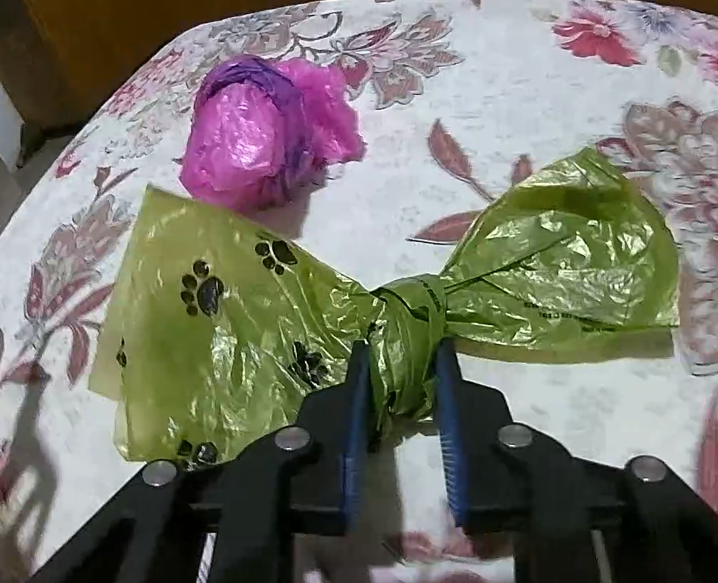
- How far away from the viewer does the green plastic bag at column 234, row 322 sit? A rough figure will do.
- ~13 cm
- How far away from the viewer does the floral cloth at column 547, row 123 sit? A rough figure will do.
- ~18 cm
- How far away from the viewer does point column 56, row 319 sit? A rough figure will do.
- ~18 cm
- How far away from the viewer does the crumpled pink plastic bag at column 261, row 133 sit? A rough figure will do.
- ~16 cm
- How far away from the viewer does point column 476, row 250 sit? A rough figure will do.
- ~13 cm
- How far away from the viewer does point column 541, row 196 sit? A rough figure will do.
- ~13 cm
